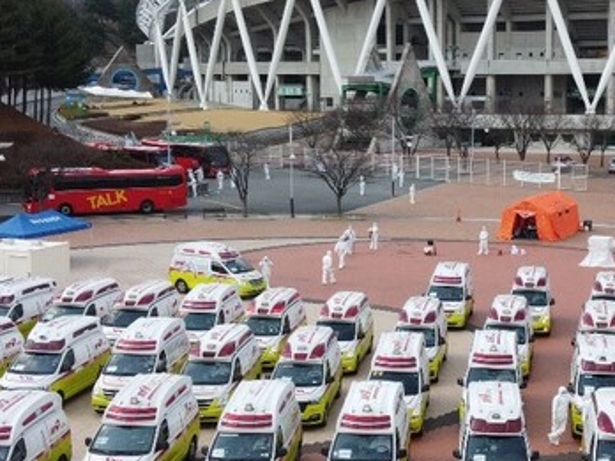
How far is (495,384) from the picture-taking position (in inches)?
660

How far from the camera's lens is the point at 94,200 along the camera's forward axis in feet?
161

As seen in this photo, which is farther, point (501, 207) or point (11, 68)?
point (11, 68)

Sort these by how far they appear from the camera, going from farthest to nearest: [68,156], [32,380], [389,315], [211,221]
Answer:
[68,156]
[211,221]
[389,315]
[32,380]

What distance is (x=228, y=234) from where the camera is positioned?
144 feet

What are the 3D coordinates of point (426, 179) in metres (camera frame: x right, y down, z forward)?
(7.71, -3.30, 64.11)

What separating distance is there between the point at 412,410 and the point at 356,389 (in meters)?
2.03

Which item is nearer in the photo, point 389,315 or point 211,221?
point 389,315

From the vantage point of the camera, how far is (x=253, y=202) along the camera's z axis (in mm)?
54167

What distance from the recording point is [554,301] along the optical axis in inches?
1146

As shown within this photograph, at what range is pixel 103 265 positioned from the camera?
121 ft

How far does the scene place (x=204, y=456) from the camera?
17.8 m

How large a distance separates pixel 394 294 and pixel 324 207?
2134 cm

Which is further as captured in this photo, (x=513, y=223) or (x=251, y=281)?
(x=513, y=223)

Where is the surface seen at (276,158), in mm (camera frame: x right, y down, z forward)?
(-2188, -5442, 76363)

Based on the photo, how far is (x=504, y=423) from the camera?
49.8 ft

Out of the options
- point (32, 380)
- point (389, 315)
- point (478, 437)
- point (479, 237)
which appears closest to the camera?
point (478, 437)

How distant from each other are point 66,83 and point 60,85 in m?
0.44

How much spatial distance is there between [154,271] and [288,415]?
64.5 feet

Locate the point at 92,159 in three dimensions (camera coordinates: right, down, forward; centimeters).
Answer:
(-1235, -414, 6107)

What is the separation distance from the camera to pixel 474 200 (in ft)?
179

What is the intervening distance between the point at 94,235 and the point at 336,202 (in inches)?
539

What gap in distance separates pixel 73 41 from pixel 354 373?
5316 centimetres
